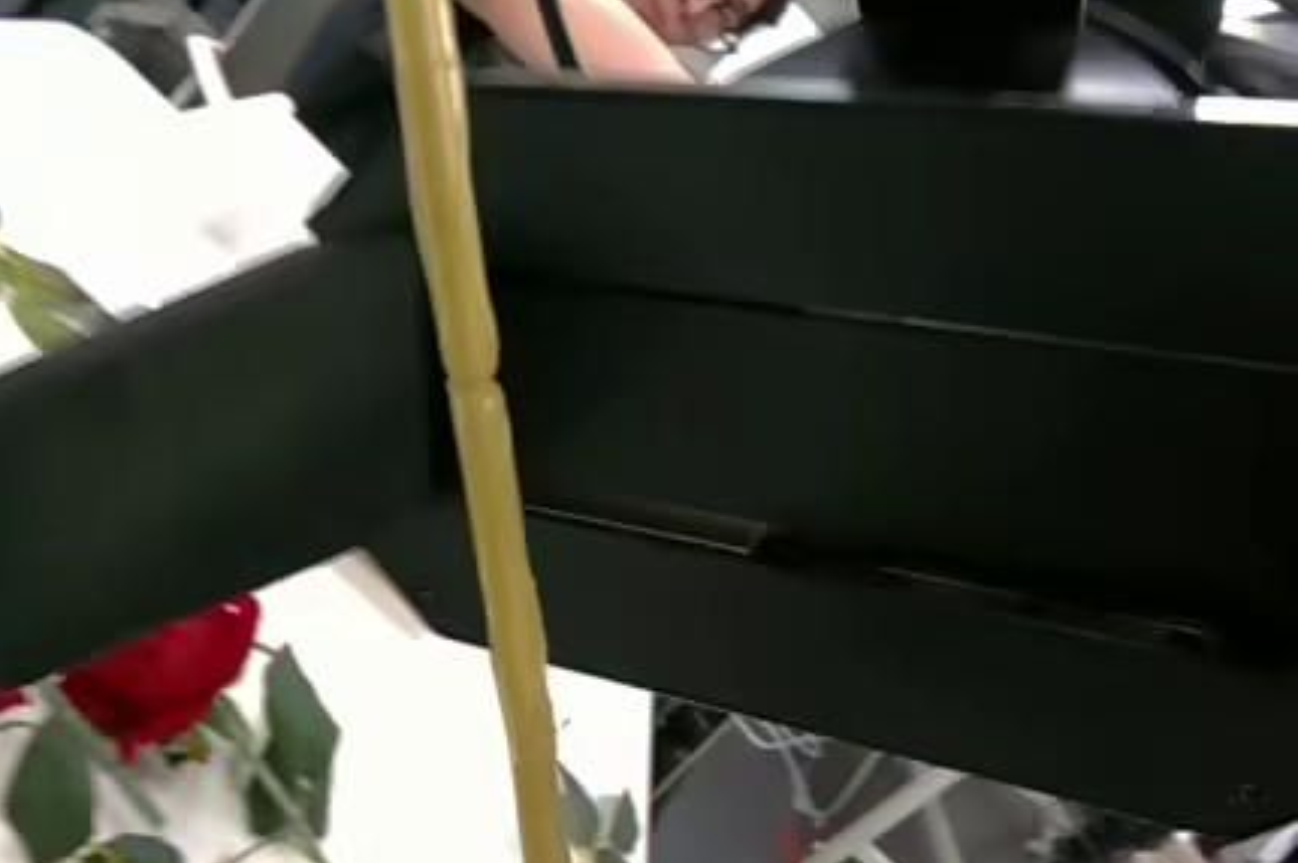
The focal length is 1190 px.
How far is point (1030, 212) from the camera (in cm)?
9.3
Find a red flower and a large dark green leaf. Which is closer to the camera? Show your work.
Red flower: pixel (173, 680), depth ≈ 47.4 cm
Large dark green leaf: pixel (46, 801), depth ≈ 39.9 cm
Compare the depths: 39.9 < 47.4
Answer: large dark green leaf
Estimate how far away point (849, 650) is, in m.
0.122
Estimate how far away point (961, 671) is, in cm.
11.7
